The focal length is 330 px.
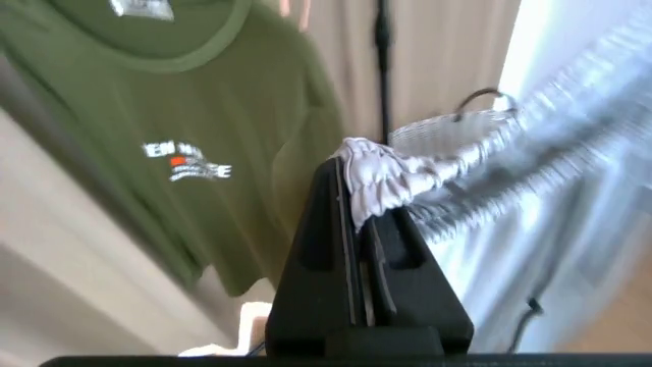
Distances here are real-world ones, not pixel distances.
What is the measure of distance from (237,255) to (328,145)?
1.175 feet

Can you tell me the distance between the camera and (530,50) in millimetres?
1065

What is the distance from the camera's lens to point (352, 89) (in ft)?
2.536

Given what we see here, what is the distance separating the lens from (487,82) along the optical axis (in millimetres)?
1096

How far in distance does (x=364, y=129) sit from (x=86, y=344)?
0.804 metres

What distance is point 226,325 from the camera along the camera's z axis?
0.907m

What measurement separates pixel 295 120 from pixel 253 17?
89 millimetres

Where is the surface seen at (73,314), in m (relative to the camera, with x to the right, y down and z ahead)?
(-0.502, 0.279, 0.690)

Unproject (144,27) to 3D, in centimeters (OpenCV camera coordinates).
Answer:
(-15.6, -13.8, 30.3)

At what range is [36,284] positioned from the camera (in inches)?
24.32

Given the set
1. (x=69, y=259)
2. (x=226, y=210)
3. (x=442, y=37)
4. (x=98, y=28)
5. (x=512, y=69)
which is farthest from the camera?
(x=512, y=69)

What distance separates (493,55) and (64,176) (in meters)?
1.143

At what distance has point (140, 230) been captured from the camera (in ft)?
1.931

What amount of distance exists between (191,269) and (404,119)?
2.154 feet

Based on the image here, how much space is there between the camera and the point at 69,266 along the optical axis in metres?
0.640

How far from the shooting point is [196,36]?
0.283 metres

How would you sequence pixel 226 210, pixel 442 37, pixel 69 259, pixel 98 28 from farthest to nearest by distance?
pixel 442 37 → pixel 69 259 → pixel 226 210 → pixel 98 28

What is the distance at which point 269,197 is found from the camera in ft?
1.292

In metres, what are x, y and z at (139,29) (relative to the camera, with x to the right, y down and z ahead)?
(-0.163, -0.137, 0.307)

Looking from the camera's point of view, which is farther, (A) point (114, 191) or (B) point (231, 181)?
(A) point (114, 191)

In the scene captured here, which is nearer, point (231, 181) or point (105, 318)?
point (231, 181)

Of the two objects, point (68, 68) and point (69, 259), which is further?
point (69, 259)

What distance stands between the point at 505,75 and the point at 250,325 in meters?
1.179
